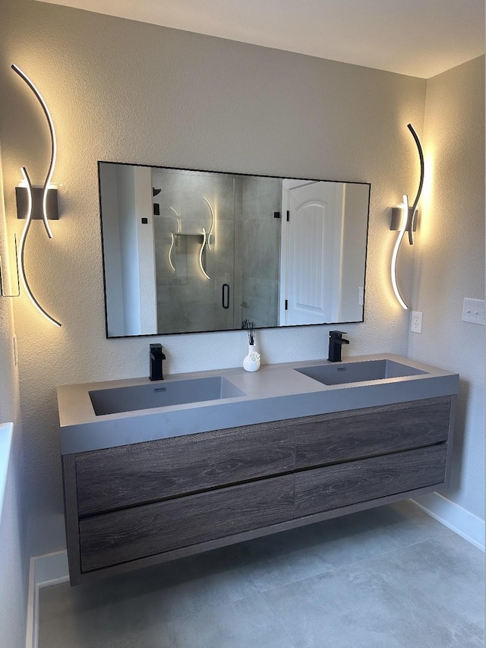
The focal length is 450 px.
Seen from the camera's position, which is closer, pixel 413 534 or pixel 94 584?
pixel 94 584

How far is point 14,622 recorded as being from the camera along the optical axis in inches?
50.0

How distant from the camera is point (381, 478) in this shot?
87.8 inches

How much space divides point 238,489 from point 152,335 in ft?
2.68

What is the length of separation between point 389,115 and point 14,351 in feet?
7.51

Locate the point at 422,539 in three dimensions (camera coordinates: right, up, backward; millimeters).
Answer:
(977, -1173, -2455)

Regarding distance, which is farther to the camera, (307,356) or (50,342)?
(307,356)

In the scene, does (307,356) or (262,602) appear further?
(307,356)

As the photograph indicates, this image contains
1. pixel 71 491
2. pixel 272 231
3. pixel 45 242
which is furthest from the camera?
pixel 272 231

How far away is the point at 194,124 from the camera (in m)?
2.13

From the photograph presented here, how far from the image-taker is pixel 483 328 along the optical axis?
2.29m

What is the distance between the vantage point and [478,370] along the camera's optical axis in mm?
2395

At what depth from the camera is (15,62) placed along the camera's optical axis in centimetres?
180

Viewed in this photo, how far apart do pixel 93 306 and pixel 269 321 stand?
90 cm

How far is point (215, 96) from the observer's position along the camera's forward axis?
215cm

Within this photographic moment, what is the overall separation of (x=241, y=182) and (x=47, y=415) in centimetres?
143

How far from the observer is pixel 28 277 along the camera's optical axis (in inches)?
75.8

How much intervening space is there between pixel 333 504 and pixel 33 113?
2161 mm

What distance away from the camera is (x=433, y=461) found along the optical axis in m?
2.36

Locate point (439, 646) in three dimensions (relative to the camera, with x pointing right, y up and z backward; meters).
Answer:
(0.78, -1.28, -1.79)

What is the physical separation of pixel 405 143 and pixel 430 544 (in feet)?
7.33

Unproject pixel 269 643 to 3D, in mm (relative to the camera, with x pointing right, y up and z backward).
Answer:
(104, -1262, -1786)

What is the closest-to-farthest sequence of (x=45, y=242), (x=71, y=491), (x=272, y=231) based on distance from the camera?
(x=71, y=491)
(x=45, y=242)
(x=272, y=231)
